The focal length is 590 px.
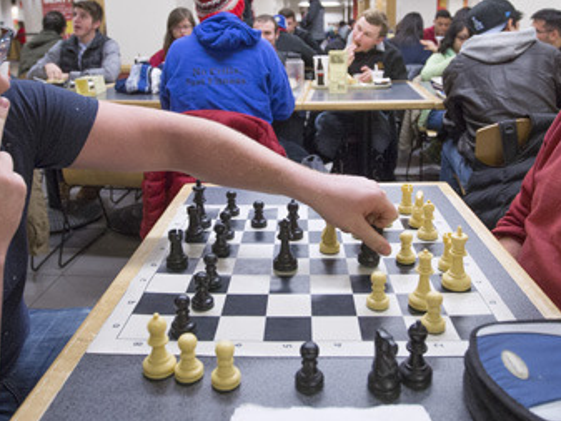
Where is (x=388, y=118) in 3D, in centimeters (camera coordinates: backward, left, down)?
(-456, -85, -72)

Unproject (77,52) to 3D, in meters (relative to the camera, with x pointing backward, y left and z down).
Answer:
(-5.59, 1.93, -1.52)

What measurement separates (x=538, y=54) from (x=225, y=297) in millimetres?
2617

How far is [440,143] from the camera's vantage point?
4.71m

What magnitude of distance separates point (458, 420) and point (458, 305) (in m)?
0.34

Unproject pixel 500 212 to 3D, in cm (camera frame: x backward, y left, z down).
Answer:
(-245, -93, 1)

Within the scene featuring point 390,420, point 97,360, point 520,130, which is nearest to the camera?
point 390,420

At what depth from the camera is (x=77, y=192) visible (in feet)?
15.5

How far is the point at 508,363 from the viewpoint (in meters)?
0.81

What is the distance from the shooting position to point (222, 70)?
122 inches

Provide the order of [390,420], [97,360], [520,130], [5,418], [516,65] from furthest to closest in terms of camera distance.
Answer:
[516,65] > [520,130] > [5,418] > [97,360] > [390,420]

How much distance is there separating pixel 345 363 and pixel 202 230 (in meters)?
0.61

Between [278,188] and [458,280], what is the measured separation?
47 cm

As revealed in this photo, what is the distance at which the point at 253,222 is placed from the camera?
5.03ft

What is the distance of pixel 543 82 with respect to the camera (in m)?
3.06

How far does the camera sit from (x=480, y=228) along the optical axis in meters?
1.52

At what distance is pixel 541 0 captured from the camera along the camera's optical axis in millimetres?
6527

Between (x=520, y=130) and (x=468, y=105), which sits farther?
(x=468, y=105)

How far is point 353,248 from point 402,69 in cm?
422

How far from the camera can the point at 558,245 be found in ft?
4.51

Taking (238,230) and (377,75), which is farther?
(377,75)

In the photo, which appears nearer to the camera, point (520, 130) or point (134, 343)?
point (134, 343)

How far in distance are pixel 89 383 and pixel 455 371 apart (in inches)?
22.5
